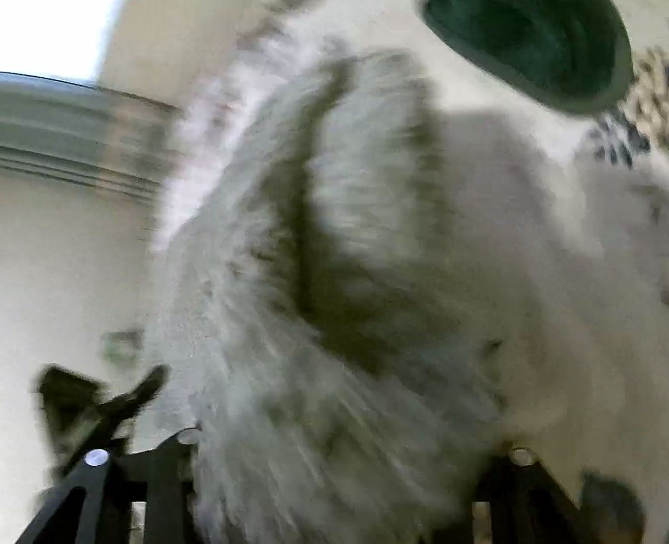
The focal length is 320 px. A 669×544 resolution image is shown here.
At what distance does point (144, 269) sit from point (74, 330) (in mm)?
615

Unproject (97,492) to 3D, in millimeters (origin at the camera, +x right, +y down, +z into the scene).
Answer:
(-58, 55, 48)

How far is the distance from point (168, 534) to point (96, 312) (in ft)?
6.577

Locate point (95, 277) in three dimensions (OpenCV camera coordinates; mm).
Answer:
(-1454, 10, 1543)

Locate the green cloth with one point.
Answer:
(523, 14)

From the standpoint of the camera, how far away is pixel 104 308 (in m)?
1.537

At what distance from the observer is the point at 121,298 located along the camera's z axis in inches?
64.23

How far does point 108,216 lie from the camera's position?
1.691 meters

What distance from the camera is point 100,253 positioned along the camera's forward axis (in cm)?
160.5

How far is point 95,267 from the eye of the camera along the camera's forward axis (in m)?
1.556

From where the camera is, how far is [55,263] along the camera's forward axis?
1.364 meters

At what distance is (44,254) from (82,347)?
633mm

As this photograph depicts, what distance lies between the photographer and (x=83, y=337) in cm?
138.8

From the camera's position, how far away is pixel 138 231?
5.984ft

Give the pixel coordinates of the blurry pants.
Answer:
[325,316]

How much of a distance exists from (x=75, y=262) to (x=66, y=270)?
0.080 metres
